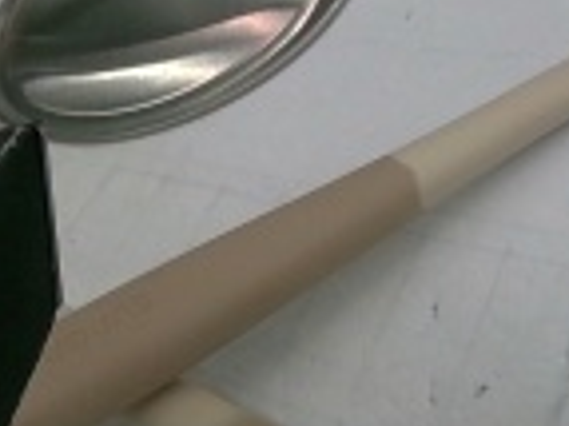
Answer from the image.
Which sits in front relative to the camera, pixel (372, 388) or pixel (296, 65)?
Pixel (372, 388)

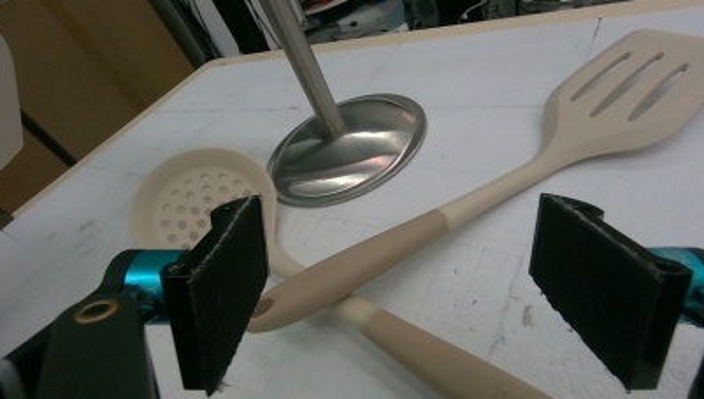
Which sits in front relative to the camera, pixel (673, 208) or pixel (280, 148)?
Pixel (673, 208)

